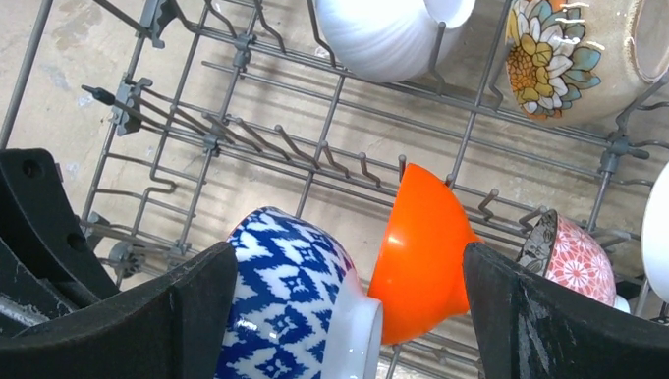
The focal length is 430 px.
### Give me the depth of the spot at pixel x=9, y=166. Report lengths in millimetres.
That's 159 mm.

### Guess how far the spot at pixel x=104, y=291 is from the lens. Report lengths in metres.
Roughly 0.158 m from the viewpoint.

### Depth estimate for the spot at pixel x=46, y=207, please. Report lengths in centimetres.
16.4 cm, roughly.

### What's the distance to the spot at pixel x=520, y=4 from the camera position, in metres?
It's about 0.253 m away.

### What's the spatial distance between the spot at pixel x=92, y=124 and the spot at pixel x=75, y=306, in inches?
Just about 13.1 in.

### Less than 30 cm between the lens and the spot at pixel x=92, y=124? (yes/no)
No.

